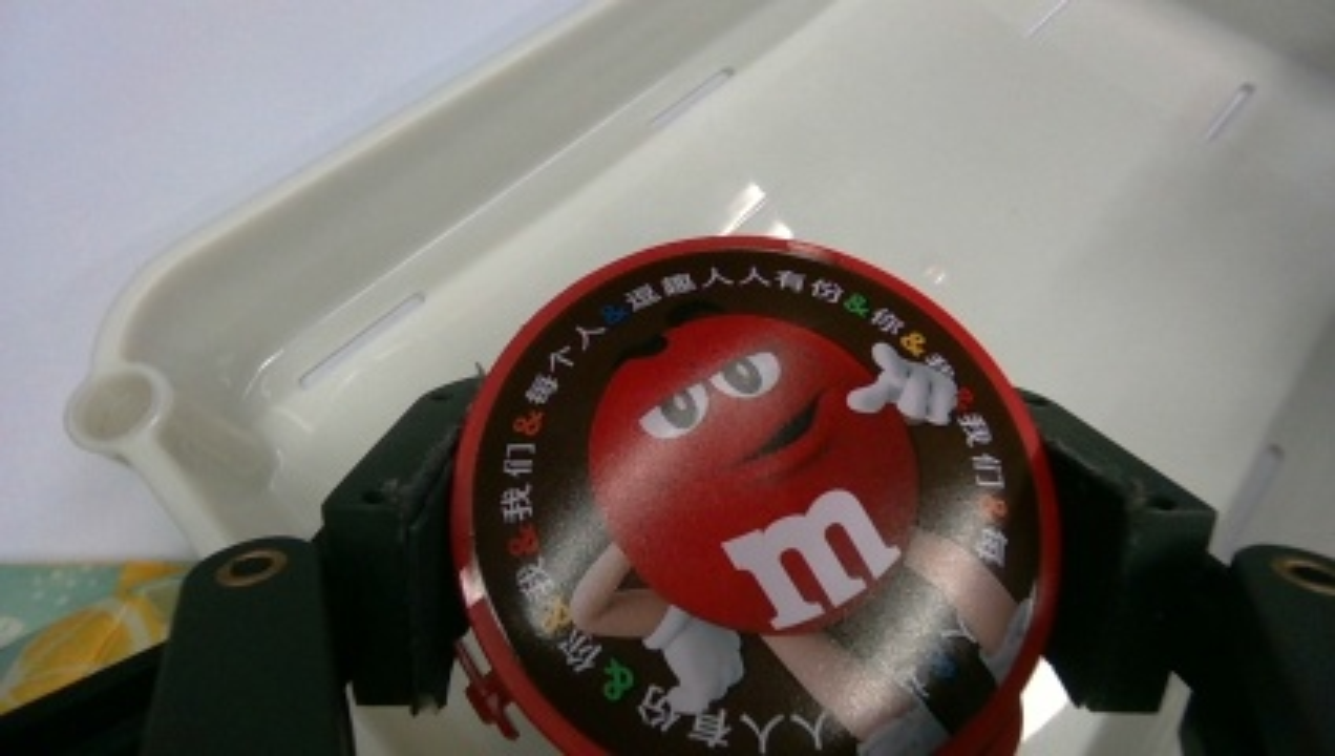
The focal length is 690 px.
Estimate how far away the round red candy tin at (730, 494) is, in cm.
7.6
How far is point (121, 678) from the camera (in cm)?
6.1
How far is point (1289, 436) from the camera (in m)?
0.17
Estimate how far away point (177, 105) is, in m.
0.20
